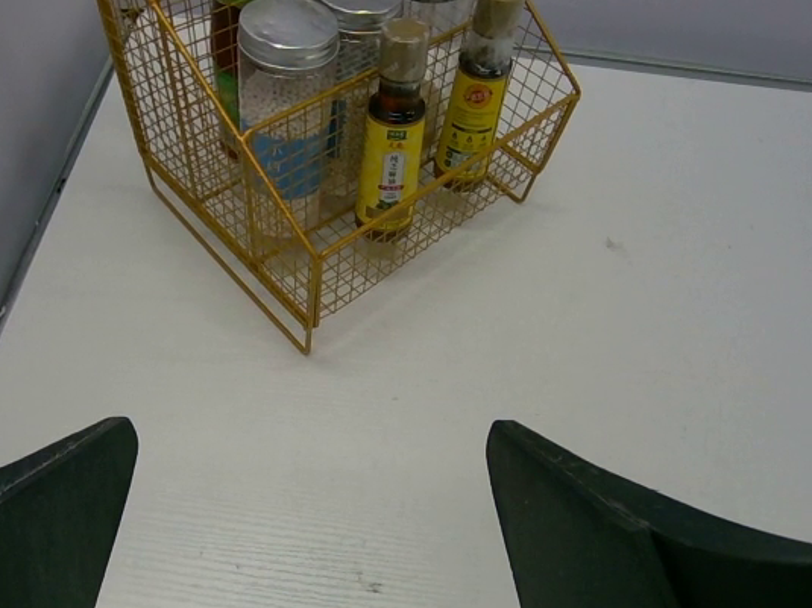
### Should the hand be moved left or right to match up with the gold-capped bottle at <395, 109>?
right

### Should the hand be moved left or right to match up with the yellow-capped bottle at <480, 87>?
right

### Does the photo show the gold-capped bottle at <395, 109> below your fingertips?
no

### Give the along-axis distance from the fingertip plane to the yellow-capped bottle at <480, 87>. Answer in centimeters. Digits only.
31.3

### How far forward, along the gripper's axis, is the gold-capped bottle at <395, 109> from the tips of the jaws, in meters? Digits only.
0.263

